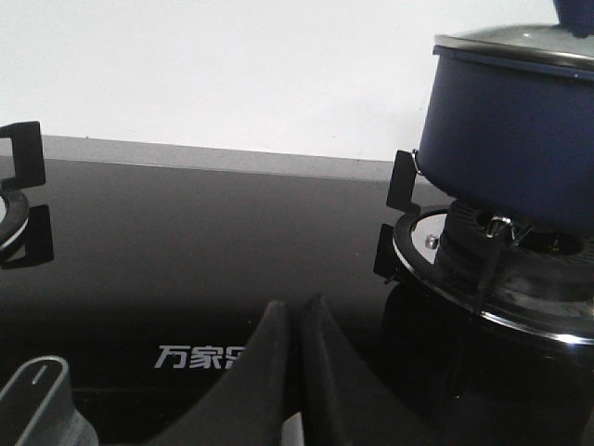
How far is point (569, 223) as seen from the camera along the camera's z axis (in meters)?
0.25

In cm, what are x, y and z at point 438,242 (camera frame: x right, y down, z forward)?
(10.5, 2.8, 34.2)

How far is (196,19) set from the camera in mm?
492

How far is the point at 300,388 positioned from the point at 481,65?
20.9 cm

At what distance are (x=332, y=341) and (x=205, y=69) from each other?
47.1 centimetres

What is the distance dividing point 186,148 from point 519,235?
0.38m

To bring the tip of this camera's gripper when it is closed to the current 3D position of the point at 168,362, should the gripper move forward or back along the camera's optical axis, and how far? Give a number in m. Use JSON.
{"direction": "forward", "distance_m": 0.108}

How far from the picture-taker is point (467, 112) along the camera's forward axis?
0.26 meters

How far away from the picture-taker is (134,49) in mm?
497

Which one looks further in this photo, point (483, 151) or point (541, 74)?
point (483, 151)

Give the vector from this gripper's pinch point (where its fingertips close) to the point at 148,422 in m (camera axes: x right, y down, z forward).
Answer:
(-0.061, 0.057, 0.076)

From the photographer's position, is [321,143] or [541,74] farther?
[321,143]

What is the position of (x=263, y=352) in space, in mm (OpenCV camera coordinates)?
(-6, 28, 86)

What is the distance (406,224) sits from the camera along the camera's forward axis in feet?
1.21

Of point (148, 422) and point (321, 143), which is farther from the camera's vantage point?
point (321, 143)

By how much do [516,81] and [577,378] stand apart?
0.517 ft

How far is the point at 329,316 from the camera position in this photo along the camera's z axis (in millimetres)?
105

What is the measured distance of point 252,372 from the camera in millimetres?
79

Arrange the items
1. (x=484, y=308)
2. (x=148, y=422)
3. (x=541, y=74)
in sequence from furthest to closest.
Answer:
(x=484, y=308), (x=541, y=74), (x=148, y=422)

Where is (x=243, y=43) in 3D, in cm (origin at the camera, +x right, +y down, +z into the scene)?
(-6.0, -17.8, 50.7)

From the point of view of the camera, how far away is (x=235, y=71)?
51.8 centimetres

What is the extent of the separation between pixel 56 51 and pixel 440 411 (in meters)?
0.50

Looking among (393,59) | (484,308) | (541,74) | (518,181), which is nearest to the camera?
(541,74)

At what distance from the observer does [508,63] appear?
235 millimetres

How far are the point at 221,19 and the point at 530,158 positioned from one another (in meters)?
0.37

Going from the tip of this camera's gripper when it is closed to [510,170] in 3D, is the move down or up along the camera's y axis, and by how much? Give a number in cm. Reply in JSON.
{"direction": "up", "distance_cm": 5.1}

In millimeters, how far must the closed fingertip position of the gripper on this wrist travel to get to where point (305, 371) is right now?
18
